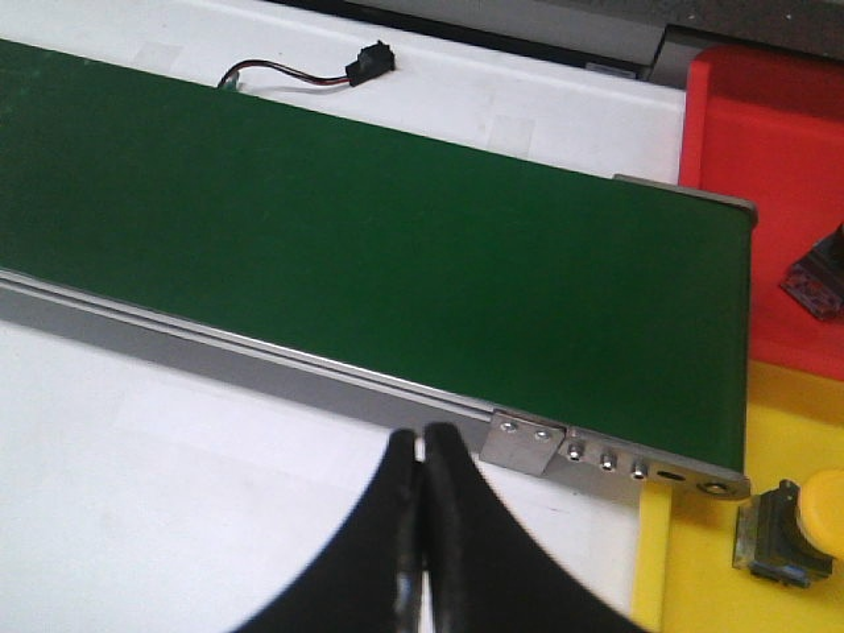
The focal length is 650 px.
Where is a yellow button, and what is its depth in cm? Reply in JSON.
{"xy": [822, 493], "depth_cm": 26.8}
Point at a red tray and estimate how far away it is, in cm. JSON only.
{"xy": [762, 135], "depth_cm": 47.6}
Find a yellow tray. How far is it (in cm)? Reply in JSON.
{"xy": [690, 590], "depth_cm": 31.9}
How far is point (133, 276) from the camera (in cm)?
32.3
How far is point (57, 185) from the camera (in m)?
0.35
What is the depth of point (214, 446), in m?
0.35
